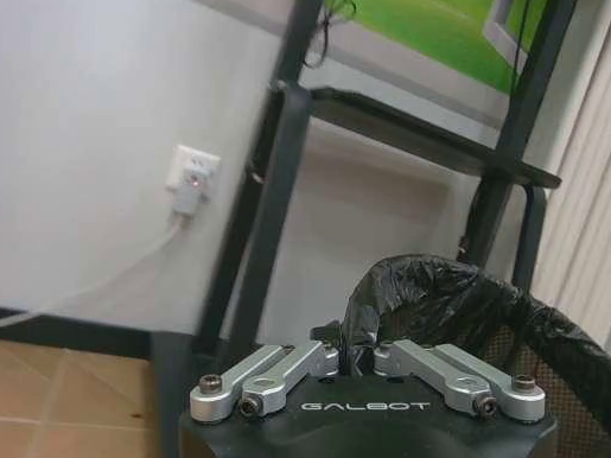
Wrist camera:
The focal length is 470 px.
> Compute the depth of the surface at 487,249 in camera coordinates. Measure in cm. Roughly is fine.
Looks like 103 cm.
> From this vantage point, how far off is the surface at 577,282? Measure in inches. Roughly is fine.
Approximately 43 in.
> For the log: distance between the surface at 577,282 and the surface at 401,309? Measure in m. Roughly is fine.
About 1.02 m, straight-line.
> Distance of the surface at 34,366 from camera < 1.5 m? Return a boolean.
true
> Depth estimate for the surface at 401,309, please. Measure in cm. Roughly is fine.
Looks like 25 cm.
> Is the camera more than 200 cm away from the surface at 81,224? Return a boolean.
false
